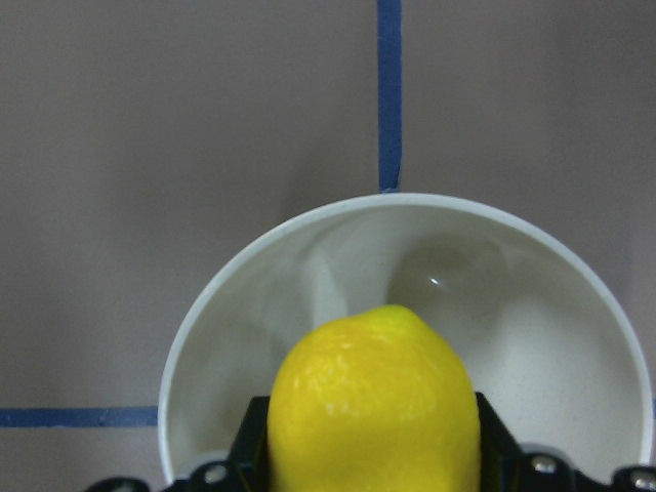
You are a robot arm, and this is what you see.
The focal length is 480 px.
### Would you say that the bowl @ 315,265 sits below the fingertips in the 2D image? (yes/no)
No.

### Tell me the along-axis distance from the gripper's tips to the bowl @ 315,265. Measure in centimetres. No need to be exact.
That'd be 5 cm.

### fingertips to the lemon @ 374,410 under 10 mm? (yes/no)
no

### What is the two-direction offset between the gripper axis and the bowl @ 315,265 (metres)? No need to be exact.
It's 0.02 m to the left and 0.04 m up in the gripper's frame.

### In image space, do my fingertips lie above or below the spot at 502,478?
In the 2D image, the fingertips are above the spot at 502,478.

